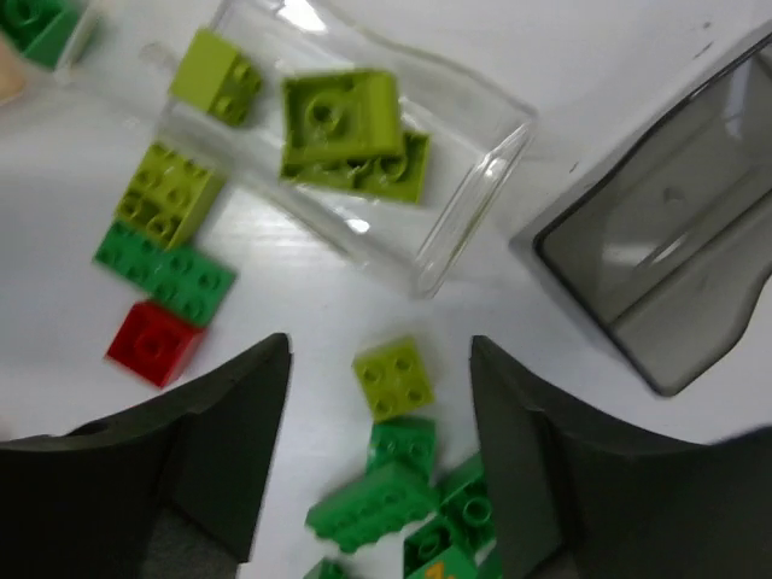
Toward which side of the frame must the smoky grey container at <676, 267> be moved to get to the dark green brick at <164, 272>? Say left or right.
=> left
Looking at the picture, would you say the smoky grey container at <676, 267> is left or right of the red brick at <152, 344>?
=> right
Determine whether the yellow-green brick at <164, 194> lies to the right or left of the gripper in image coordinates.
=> left
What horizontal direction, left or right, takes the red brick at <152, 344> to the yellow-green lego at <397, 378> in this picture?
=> right
